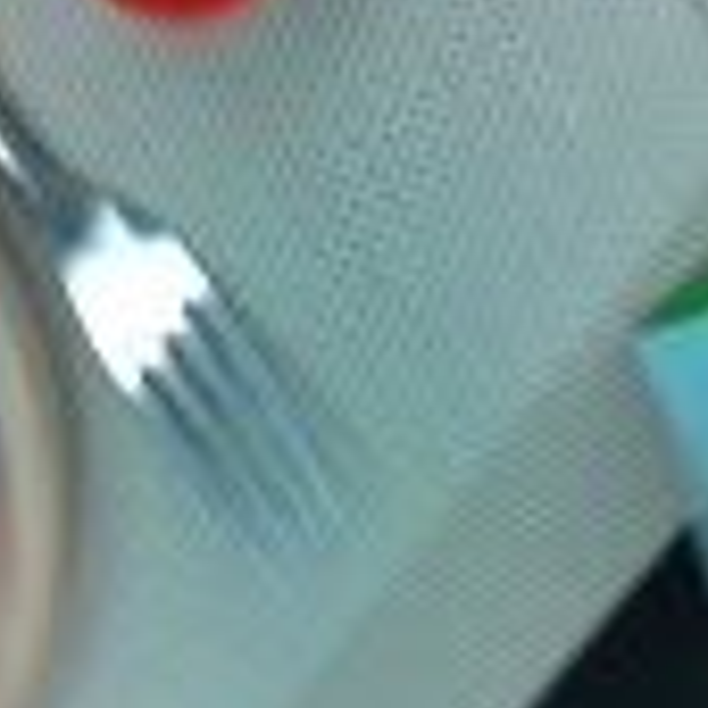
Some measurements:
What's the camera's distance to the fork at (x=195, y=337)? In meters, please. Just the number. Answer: 0.219
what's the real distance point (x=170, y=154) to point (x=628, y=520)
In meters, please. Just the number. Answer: 0.114
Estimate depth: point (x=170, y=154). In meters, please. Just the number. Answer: 0.211
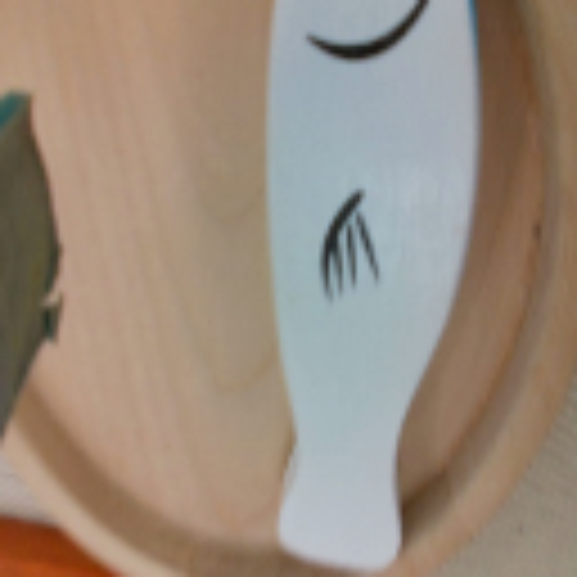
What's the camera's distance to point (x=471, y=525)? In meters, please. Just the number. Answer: 0.114
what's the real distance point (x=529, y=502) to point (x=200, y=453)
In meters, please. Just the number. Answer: 0.076
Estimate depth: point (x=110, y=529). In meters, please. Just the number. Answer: 0.125
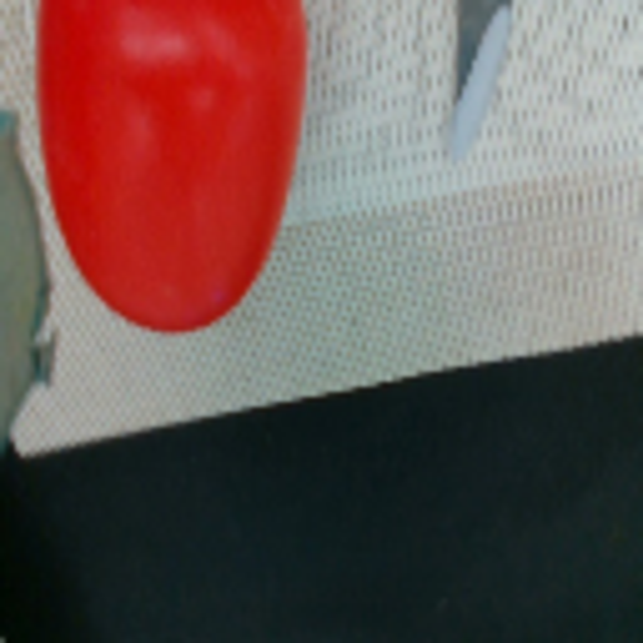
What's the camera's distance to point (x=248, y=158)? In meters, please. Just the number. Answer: 0.101
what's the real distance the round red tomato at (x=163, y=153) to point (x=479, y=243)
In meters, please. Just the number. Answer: 0.091
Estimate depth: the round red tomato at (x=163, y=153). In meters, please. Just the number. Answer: 0.096
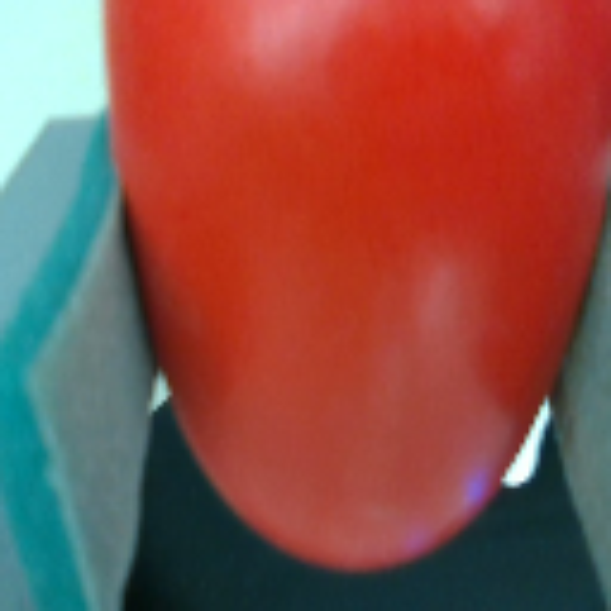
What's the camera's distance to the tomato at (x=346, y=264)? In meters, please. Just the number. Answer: 0.048
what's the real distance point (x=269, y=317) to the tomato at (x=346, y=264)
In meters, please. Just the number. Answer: 0.008
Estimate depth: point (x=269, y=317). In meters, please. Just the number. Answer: 0.051
